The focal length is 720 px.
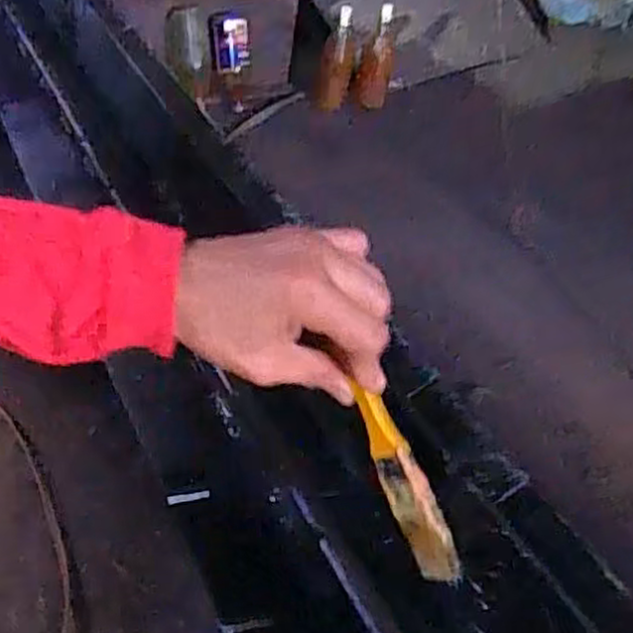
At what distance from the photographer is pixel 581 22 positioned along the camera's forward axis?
211.9 cm

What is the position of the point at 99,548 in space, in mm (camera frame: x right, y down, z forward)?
(-220, 233, 677)

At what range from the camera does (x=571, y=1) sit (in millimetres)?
2151

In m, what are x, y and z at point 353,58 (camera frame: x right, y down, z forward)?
(0.056, -0.489, 1.571)

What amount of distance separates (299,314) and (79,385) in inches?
21.12

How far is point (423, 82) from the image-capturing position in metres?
1.725

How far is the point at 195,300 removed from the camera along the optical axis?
35.3 centimetres

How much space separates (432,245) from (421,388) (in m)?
0.770

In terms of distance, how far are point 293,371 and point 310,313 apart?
43 millimetres

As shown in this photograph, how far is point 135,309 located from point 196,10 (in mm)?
1247

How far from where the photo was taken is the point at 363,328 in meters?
0.360

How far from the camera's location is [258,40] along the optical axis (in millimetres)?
1514

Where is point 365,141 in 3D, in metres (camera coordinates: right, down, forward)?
(0.081, -0.326, 1.537)

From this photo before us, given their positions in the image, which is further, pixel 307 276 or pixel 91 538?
pixel 91 538

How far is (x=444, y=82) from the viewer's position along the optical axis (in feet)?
5.703

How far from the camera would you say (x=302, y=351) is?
1.241 ft

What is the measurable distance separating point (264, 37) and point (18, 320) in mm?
1289

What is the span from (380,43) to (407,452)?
1.325 metres

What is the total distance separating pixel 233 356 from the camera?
0.369m

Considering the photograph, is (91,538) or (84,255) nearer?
(84,255)
